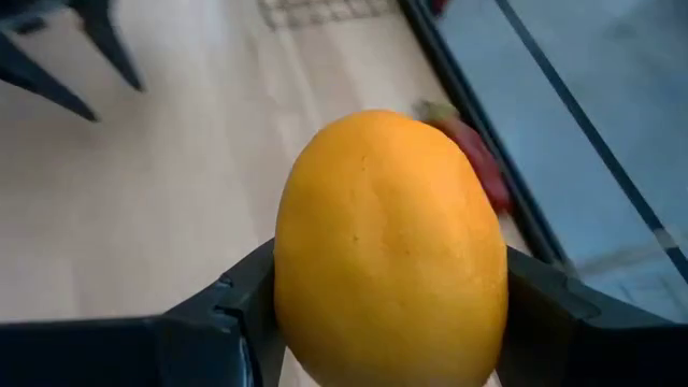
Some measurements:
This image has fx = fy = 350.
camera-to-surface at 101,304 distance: 260 mm.
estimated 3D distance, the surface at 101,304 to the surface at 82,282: 24 mm.
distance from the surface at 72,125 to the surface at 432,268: 362 mm.
